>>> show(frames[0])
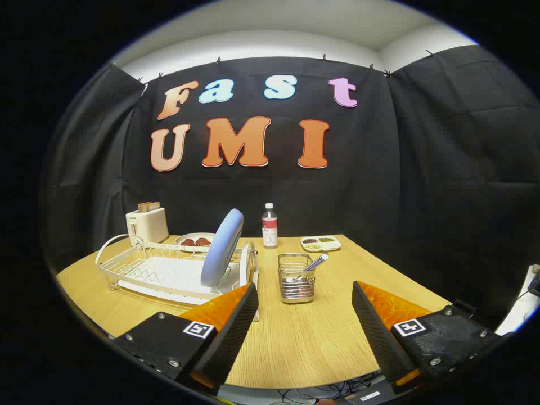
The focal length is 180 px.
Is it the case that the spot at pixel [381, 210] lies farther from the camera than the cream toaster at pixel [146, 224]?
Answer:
Yes
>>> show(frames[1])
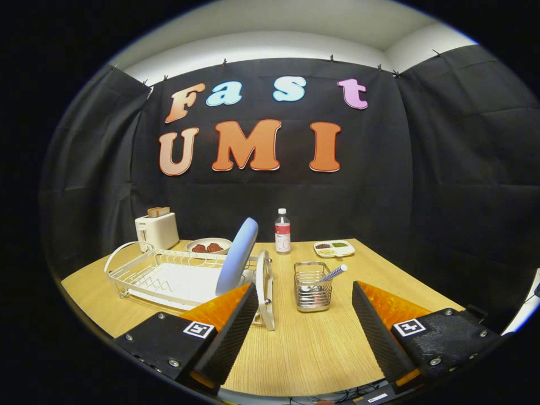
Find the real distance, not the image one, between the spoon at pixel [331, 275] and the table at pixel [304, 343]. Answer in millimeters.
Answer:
Close to 148 millimeters.
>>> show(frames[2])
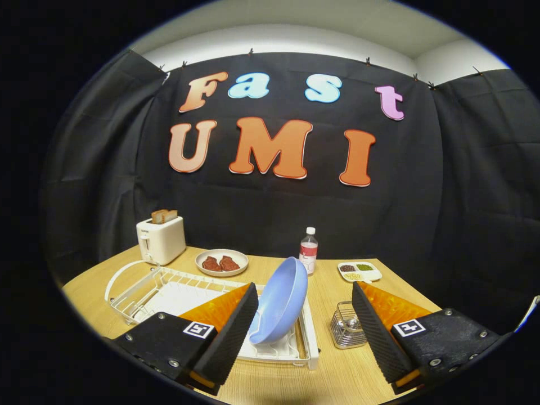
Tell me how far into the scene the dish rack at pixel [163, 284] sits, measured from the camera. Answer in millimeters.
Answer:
Around 420 millimeters.
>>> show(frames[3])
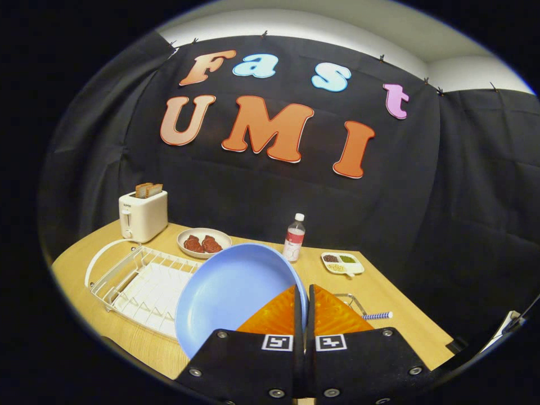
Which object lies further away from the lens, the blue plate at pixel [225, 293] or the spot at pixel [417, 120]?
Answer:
The spot at pixel [417, 120] is more distant.
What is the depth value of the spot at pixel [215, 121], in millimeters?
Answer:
Roughly 743 millimeters from the viewpoint.
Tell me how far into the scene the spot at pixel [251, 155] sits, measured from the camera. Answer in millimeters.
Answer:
Maybe 759 millimeters.
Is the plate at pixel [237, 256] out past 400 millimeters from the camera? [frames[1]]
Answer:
No
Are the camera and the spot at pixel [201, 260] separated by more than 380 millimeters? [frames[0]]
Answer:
Yes
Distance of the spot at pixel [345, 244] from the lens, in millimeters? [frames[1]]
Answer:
Approximately 670 millimeters.
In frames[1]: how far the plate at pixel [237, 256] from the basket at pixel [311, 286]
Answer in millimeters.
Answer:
Roughly 156 millimeters in a straight line.
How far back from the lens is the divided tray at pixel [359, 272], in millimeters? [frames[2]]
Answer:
About 546 millimeters from the camera.
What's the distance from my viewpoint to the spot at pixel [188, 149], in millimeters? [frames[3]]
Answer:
I'd estimate 778 millimeters.
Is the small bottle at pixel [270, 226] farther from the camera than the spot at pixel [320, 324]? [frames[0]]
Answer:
Yes
